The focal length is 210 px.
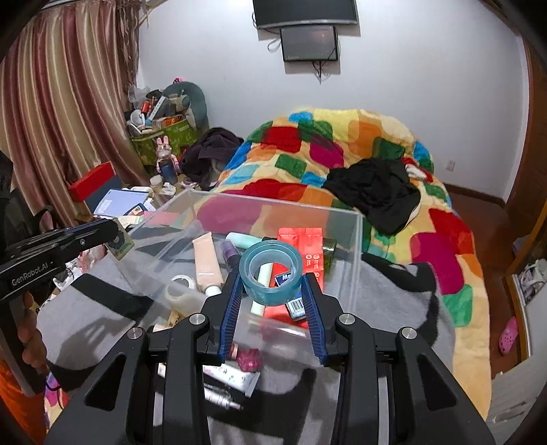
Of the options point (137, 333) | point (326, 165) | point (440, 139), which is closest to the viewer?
point (137, 333)

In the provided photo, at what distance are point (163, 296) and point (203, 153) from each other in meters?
0.85

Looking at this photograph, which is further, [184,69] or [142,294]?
[184,69]

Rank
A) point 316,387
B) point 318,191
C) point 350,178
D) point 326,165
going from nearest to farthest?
point 316,387, point 318,191, point 350,178, point 326,165

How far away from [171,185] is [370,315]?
3.727ft

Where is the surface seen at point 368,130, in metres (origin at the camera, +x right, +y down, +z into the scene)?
(0.378, -0.368, 0.683)

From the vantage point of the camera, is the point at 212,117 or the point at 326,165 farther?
the point at 212,117

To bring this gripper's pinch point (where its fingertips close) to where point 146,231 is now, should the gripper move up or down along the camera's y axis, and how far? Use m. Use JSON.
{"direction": "up", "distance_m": 0.031}

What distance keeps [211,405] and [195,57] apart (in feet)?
6.92

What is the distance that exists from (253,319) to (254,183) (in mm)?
471

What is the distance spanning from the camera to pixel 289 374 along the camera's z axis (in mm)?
156

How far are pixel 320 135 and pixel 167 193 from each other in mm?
757

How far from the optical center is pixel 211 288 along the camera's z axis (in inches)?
8.75

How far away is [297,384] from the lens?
0.481 ft

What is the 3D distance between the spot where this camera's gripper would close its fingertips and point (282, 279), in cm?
6.9

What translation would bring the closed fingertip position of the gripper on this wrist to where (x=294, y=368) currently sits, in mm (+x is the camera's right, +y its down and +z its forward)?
(22, 91, 31)

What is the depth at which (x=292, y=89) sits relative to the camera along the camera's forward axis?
1.37 m

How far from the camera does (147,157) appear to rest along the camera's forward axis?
1.63m

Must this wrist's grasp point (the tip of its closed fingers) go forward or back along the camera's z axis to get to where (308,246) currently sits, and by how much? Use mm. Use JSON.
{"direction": "forward", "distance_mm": 102}

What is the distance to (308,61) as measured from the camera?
1.18 metres

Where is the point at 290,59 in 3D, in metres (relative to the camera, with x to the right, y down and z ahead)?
(0.154, -1.199, 1.151)

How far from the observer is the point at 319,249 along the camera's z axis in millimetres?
227

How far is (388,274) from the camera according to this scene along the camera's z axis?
8.76 inches

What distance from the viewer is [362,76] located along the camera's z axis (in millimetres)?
1132

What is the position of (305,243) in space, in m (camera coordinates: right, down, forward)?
(0.042, 0.018, 0.235)

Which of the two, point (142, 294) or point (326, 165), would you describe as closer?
point (142, 294)

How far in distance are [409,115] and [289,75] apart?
0.98 m
